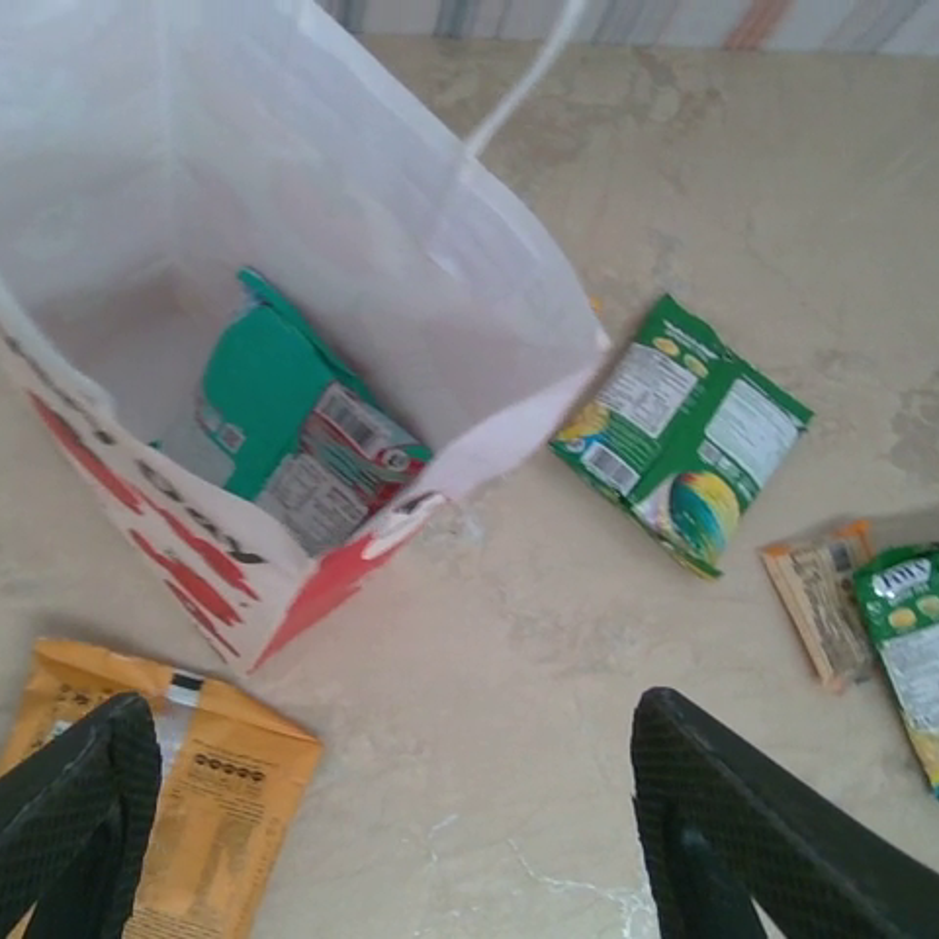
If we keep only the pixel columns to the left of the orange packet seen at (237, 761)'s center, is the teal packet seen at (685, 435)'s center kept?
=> no
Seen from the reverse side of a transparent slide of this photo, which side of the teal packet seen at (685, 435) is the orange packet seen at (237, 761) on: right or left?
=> right
